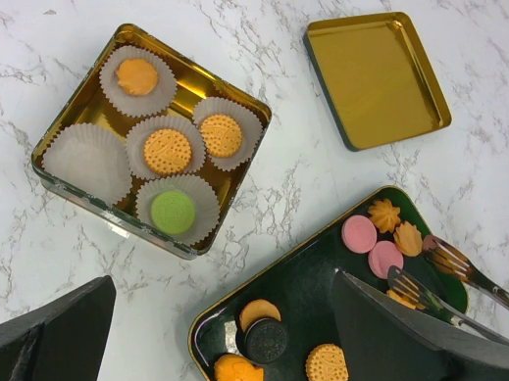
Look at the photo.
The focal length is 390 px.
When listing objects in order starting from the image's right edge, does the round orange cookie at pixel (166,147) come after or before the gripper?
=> after
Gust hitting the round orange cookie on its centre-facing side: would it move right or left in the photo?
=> left
